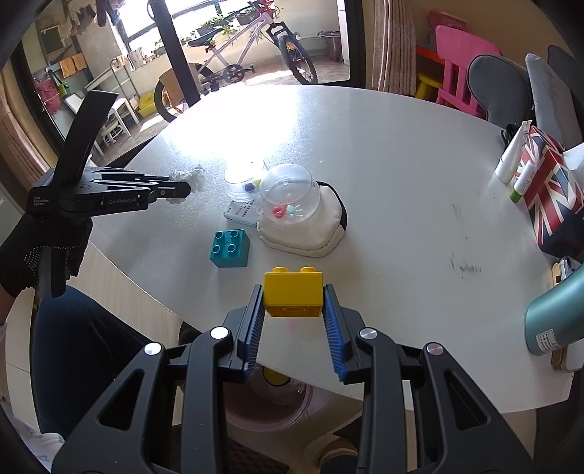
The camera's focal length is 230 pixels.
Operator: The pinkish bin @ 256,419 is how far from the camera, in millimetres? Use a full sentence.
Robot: The pinkish bin @ 256,419 sits 348mm from the camera.
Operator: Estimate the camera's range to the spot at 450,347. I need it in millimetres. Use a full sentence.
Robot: The spot at 450,347 is at a depth of 136mm.
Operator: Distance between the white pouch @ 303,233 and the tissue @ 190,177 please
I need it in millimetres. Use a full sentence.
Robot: As the crow flies, the white pouch @ 303,233 to the tissue @ 190,177 is 143mm.
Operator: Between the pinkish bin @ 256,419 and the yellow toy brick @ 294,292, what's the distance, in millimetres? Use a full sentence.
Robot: distance from the pinkish bin @ 256,419 to the yellow toy brick @ 294,292 is roughly 431mm
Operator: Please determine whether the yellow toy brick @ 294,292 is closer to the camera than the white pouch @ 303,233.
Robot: yes
